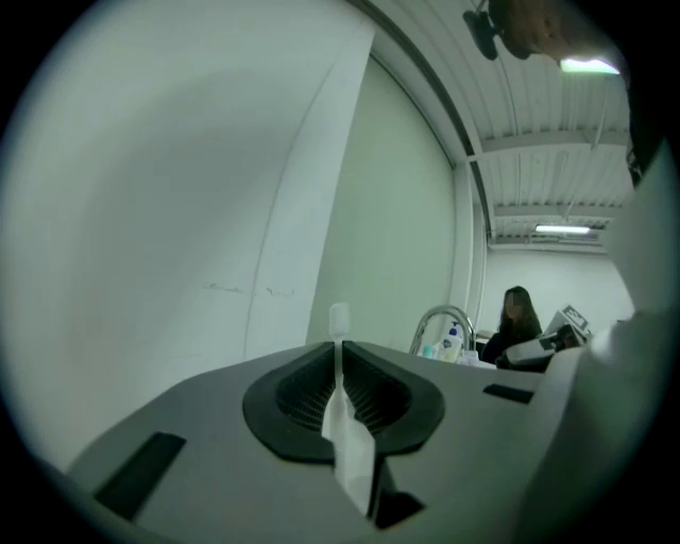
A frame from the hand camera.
lens-to-spot at (205, 333) distance ... 6.1 inches.
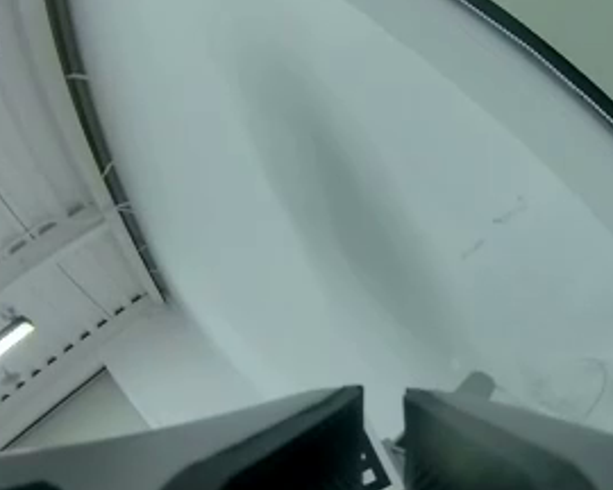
lens-to-spot at (462, 364) distance ... 18.3 inches.
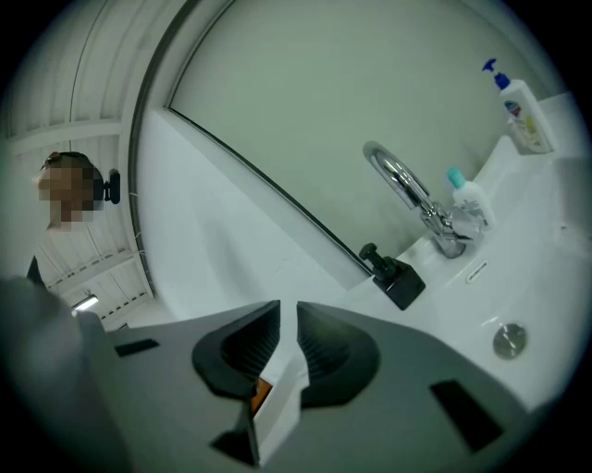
lens-to-spot at (396, 219) distance ... 16.0 inches.
